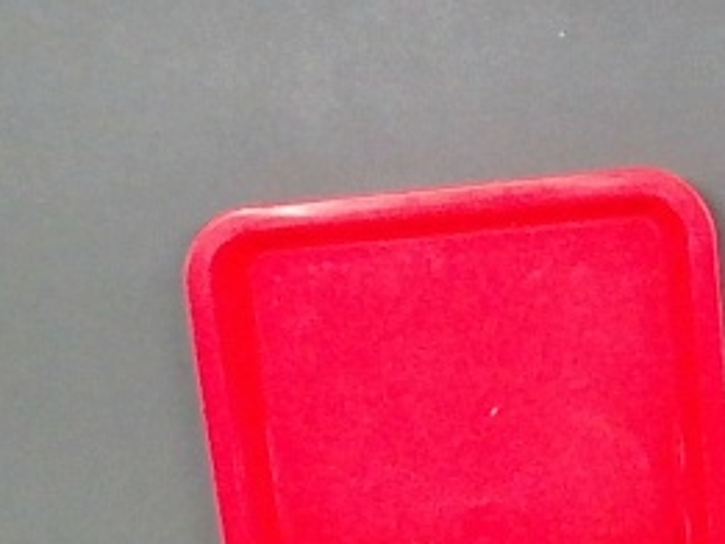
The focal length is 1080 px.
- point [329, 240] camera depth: 57.0 centimetres
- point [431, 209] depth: 54.8 centimetres
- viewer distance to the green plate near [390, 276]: can't see any green plate
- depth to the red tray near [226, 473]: 57.8 centimetres
